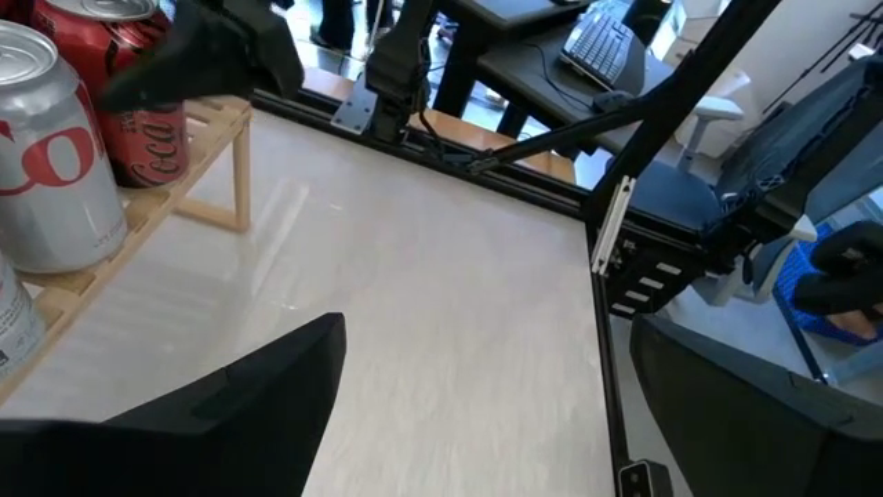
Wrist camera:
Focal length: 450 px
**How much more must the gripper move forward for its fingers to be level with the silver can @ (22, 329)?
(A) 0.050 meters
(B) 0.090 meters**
(B)

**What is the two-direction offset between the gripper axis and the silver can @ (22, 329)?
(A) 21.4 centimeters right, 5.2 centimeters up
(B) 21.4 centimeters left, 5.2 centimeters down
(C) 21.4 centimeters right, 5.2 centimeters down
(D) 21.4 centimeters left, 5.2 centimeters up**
(B)

